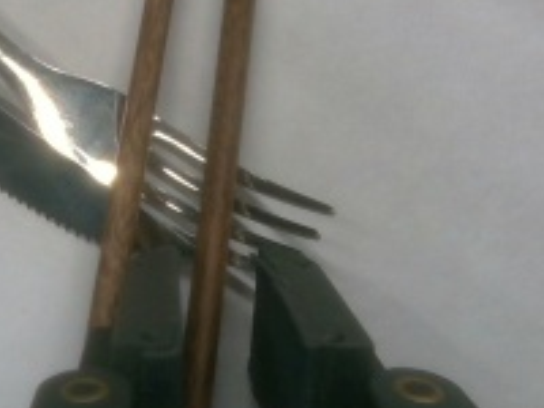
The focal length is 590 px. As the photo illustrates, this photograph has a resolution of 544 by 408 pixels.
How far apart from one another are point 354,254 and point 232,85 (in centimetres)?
4.5

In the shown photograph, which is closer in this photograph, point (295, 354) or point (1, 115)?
point (295, 354)

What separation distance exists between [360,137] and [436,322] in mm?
42

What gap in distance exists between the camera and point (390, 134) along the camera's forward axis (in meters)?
0.14

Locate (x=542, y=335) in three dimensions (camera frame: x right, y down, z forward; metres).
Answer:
(0.050, 0.025, 0.120)

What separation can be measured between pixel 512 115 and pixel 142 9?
0.09 meters

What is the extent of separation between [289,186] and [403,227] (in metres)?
0.02

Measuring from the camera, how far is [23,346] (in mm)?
106

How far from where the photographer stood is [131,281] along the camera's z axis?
84 mm

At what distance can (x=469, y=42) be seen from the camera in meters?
0.15

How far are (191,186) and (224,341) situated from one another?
0.123 feet

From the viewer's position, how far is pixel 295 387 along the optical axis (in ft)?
0.24

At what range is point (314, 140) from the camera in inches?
5.19

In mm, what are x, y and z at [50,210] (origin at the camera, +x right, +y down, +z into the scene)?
(-46, 1, 117)

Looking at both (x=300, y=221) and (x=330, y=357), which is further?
(x=300, y=221)

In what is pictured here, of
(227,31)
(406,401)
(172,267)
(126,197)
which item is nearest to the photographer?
(406,401)

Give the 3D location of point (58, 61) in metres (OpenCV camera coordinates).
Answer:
(-0.049, -0.033, 0.133)

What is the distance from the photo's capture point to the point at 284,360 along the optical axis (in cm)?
7.9

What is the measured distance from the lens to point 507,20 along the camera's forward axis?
0.494 ft

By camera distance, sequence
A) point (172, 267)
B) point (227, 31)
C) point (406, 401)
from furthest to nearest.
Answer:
point (227, 31) > point (172, 267) > point (406, 401)

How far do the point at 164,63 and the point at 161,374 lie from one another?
8.6 centimetres

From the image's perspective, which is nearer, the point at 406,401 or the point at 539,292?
the point at 406,401

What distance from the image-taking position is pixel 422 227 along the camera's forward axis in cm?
12.7
